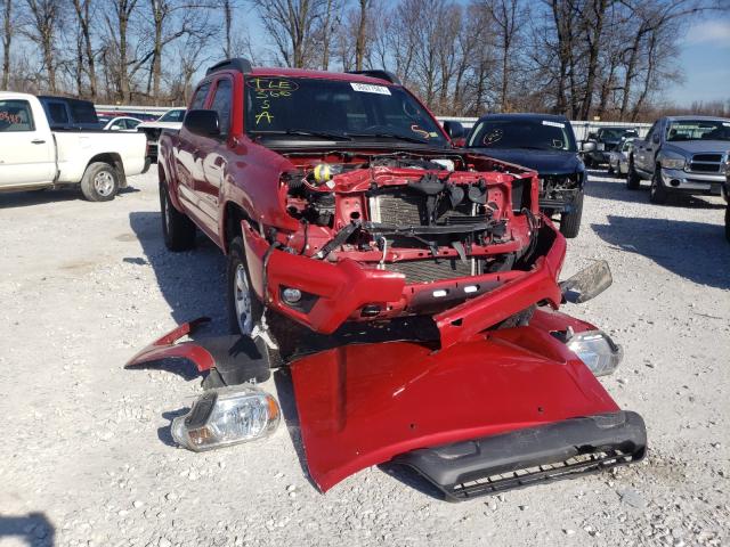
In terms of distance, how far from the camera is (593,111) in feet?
125

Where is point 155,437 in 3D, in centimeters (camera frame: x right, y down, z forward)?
(-110, 86, 328)

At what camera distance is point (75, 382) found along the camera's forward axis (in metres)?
3.89

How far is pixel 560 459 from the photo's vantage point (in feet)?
9.52

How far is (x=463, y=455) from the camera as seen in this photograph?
279cm

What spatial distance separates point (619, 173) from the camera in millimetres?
17984

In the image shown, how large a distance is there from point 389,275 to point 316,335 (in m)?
1.02

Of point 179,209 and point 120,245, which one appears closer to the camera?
point 179,209

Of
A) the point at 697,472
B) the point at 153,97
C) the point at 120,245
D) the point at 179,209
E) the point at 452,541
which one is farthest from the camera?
the point at 153,97

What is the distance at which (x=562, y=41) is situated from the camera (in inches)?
1479

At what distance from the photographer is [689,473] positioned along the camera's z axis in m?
3.06

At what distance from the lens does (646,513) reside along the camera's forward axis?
2746mm

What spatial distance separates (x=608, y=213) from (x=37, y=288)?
9221mm

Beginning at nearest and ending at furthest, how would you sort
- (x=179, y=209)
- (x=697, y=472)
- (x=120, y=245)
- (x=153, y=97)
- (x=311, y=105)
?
(x=697, y=472) → (x=311, y=105) → (x=179, y=209) → (x=120, y=245) → (x=153, y=97)

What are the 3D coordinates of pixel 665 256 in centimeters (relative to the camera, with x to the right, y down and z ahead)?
(377, -21, 784)

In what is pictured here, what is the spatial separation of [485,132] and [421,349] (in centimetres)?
729

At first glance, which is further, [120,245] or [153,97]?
[153,97]

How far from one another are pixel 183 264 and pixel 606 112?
37165mm

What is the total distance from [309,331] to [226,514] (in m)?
1.37

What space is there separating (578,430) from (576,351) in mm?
1031

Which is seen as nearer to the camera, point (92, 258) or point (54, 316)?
point (54, 316)

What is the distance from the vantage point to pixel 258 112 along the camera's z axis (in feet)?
15.0

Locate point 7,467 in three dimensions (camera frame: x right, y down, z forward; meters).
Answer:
(-1.70, 0.92, 2.96)
